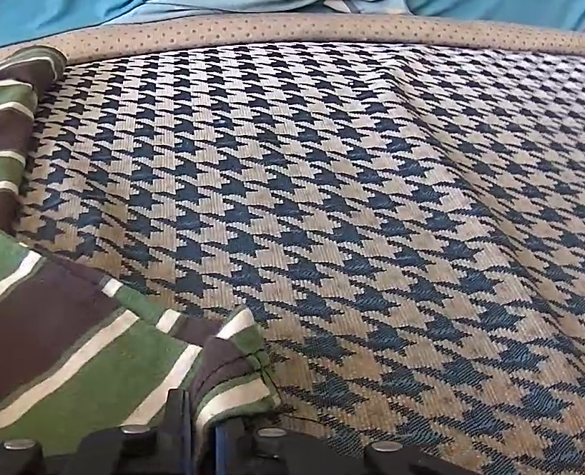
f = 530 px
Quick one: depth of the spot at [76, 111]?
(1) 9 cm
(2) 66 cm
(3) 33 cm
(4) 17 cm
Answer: 3
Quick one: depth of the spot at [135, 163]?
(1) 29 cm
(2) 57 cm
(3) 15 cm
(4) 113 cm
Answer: 1
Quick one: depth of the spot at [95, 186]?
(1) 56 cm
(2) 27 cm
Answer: 2
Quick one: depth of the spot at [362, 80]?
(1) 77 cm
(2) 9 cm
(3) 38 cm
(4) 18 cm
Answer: 3
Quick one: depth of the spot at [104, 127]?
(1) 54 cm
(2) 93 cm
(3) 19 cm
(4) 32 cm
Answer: 4
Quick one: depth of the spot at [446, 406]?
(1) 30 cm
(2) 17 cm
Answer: 2
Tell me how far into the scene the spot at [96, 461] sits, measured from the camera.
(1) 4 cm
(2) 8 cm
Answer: 2
